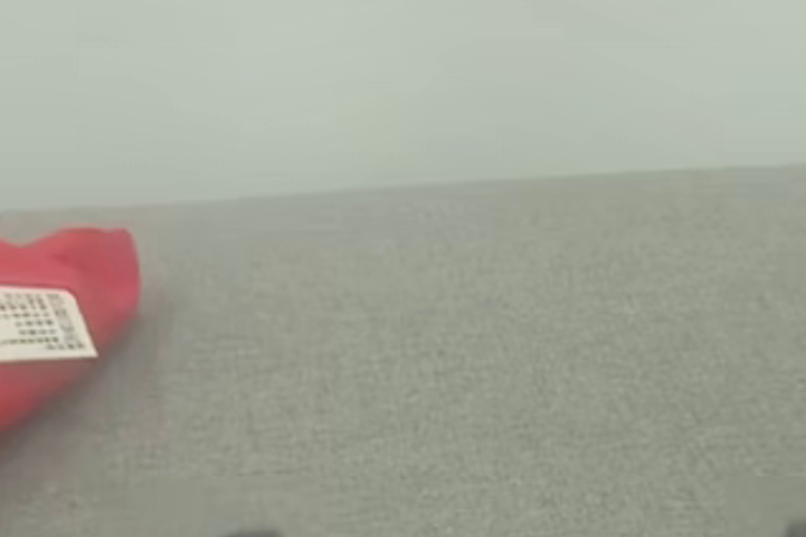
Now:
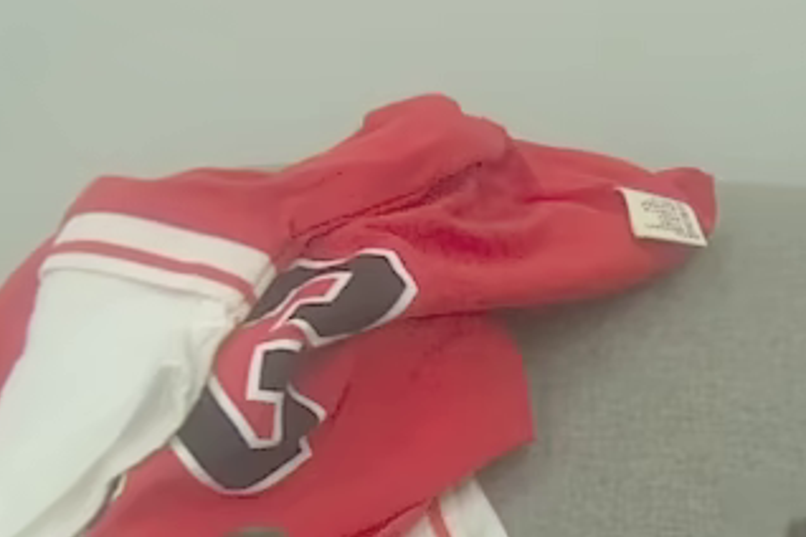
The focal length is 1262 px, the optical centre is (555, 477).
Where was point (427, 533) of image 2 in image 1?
out of view
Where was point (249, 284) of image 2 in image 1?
out of view
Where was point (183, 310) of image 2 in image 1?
out of view
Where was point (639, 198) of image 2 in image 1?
out of view
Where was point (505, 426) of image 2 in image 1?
out of view
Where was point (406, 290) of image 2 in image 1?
out of view
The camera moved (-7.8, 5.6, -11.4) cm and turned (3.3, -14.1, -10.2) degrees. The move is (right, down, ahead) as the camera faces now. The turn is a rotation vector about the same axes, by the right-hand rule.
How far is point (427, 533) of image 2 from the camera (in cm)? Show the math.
Same point in image 1: out of view, so can't triangulate
Depth by eye ≈ 32.0 cm
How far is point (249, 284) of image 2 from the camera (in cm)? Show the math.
Same point in image 1: out of view, so can't triangulate
Depth by eye ≈ 32.3 cm
